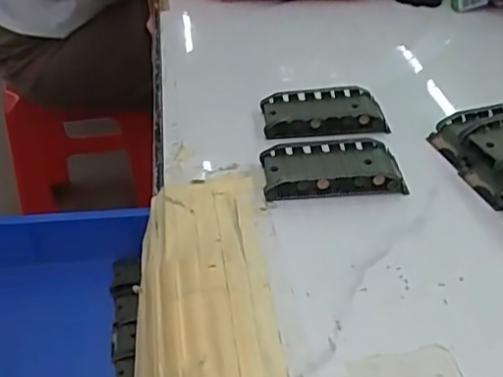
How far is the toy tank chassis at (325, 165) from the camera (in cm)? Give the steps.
Opposite edges: (263, 172), (398, 165)
True size ≈ 9.5 cm
Apparent size = sqrt((398 - 263)^2 + (172 - 165)^2) = 135 px
Focal length ≈ 580 px
Depth = focal length * true size / apparent size = 580 * 9.5 / 135 = 40.8 cm
